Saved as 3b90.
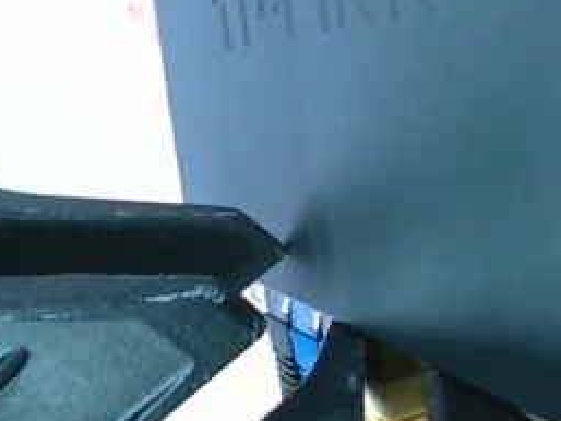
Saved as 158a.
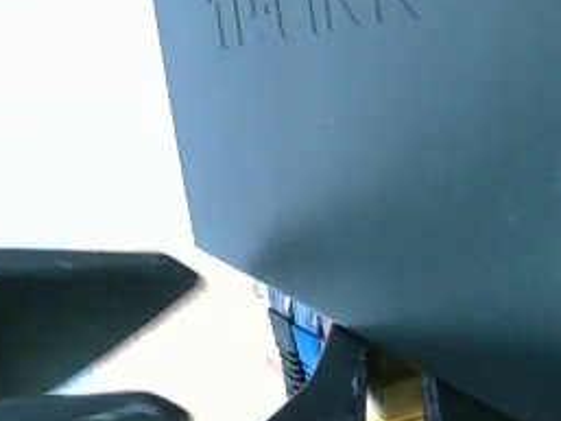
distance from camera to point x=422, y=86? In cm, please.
9.1

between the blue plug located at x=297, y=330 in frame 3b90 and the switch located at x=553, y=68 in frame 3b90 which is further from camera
blue plug

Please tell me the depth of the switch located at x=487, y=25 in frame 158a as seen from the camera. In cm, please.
7.8

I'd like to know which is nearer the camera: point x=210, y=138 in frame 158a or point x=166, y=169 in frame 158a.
point x=210, y=138 in frame 158a

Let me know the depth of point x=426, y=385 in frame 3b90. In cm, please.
10.3

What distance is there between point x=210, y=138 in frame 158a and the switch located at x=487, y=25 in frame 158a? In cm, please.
10.1

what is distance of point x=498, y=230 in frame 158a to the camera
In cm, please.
8.3

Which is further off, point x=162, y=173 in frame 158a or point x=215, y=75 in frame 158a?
point x=162, y=173 in frame 158a

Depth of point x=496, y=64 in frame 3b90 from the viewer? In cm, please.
8.2

